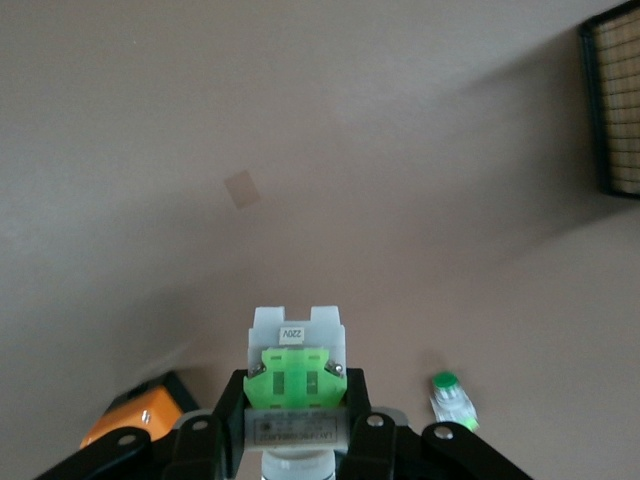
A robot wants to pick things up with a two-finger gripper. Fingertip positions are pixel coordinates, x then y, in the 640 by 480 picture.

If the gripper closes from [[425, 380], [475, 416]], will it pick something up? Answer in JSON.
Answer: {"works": true}

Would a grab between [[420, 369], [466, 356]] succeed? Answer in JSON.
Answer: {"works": false, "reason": "misses"}

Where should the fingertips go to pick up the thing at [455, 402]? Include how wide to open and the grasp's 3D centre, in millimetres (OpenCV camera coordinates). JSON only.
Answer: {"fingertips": [[422, 404], [475, 390]], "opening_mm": 59, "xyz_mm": [133, 162, 409]}

